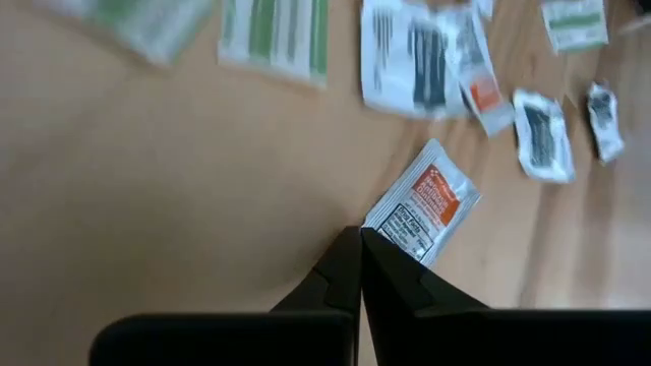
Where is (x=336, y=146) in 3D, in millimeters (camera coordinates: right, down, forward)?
(1, -11, 103)

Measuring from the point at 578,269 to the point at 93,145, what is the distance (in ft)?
0.730

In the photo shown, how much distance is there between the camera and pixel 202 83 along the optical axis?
84 millimetres

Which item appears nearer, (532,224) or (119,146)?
(119,146)

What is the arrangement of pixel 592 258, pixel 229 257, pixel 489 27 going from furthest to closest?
pixel 592 258 → pixel 489 27 → pixel 229 257

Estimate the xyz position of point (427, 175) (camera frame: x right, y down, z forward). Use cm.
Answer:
(3.6, -0.3, 12.3)

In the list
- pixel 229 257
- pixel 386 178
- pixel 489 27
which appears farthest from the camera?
pixel 489 27

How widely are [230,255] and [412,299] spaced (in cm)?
4.7

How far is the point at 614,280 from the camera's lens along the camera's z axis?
20.2 centimetres

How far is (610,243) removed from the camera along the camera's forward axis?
20.4 cm

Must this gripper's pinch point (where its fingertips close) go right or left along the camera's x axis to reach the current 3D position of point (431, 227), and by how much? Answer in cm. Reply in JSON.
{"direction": "right", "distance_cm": 2.6}

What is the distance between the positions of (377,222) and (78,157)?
82 millimetres

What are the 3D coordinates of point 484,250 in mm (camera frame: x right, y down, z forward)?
(64, 29, 137)

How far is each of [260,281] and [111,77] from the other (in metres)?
0.060

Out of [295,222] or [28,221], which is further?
[295,222]

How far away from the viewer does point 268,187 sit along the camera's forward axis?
0.091 meters

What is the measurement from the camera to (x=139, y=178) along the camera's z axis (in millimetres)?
75

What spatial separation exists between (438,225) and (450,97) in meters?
0.052

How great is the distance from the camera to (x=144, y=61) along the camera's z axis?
0.077m

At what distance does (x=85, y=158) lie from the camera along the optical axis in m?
0.070

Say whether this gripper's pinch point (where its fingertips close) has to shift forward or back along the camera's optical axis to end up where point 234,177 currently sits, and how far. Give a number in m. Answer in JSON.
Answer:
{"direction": "back", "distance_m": 0.023}

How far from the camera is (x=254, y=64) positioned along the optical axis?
3.61 inches

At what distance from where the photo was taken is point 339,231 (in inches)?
3.99

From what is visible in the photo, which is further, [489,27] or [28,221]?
[489,27]

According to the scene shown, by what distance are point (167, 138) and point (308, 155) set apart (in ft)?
0.125

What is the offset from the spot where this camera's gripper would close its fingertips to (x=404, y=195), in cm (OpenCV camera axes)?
(1.5, -1.4, 0.7)

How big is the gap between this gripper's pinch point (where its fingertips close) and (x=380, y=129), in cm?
3.7
